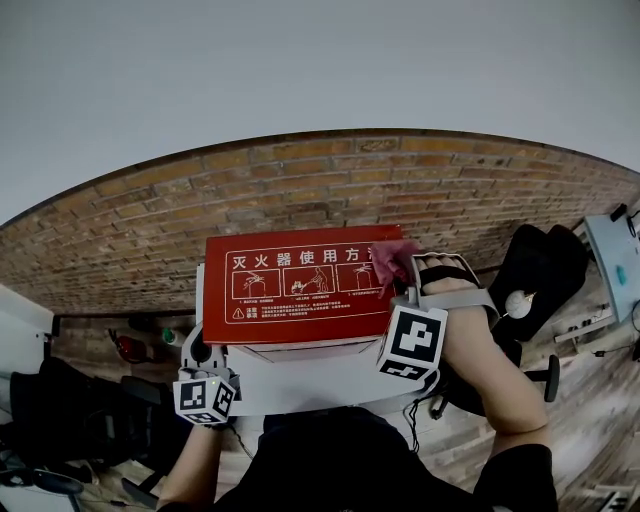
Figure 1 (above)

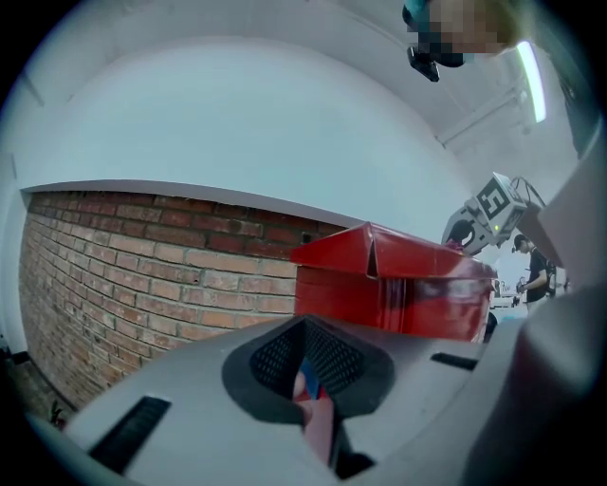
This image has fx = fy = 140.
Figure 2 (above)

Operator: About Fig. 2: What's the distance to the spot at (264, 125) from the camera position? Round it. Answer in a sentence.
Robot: The camera sees the spot at (264, 125) at a depth of 34 cm.
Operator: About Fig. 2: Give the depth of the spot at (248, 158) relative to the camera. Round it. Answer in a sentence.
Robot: The spot at (248, 158) appears at a camera distance of 32 cm.
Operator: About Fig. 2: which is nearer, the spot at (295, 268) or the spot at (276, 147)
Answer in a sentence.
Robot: Comparing the spot at (295, 268) with the spot at (276, 147), the nearer to the camera is the spot at (276, 147).
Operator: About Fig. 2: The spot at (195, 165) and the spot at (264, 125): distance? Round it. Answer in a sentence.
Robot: The distance of the spot at (195, 165) from the spot at (264, 125) is about 22 cm.
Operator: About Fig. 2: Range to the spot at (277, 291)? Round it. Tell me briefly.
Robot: The spot at (277, 291) is at a depth of 44 cm.
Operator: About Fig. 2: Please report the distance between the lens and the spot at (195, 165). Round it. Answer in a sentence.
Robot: The distance between the lens and the spot at (195, 165) is 28 cm.
